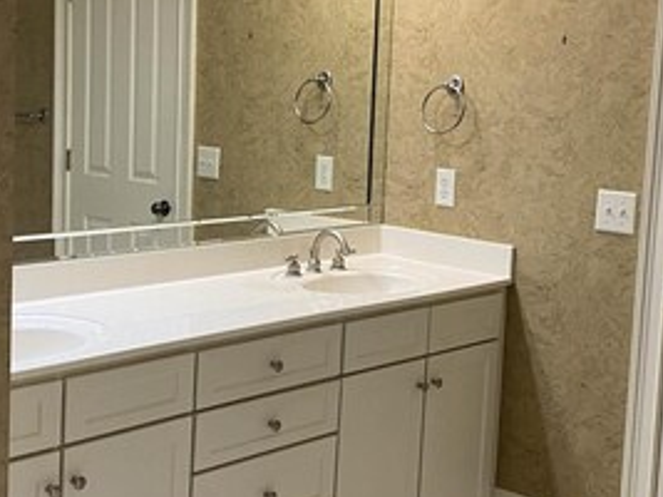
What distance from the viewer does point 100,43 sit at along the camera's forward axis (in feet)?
9.97

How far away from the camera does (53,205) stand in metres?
2.98

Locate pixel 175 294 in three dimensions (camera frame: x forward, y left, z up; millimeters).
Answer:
(3150, 418, -122)

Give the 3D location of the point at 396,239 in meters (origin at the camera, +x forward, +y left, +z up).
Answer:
(3.86, -0.21, 0.03)

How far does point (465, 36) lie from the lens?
3.63 meters

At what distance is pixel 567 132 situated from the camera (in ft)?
11.3

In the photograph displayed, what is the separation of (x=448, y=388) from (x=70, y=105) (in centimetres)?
134

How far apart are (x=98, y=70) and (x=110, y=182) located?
297 millimetres

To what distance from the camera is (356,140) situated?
12.4 feet

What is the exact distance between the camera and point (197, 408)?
2693 millimetres

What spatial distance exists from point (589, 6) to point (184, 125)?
120cm

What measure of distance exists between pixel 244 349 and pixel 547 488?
1302mm

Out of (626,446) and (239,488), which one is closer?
(239,488)

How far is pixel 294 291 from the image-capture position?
3.26 m

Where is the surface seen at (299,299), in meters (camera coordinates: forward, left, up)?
(3.15, 0.09, -0.14)

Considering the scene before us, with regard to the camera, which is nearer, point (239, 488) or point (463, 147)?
point (239, 488)

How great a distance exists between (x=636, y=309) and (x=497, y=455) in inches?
27.3

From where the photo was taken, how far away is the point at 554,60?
135 inches

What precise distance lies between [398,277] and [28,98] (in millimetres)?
1267

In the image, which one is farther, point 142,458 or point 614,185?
point 614,185

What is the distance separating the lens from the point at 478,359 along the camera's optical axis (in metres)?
3.54
